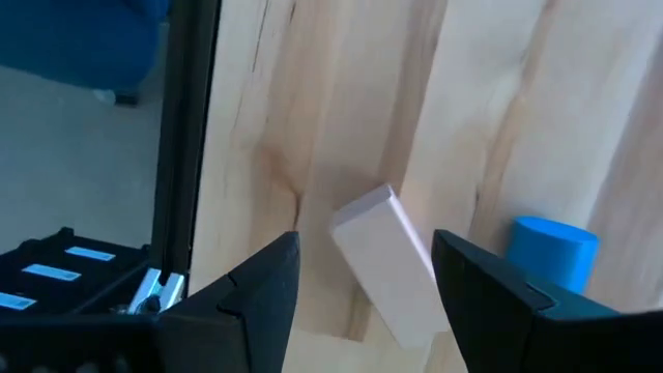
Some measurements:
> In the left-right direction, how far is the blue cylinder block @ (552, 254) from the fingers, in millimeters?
That's 75 millimeters right.
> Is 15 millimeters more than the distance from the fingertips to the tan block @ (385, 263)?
no
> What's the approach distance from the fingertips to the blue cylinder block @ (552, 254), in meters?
The blue cylinder block @ (552, 254) is 0.020 meters ahead.
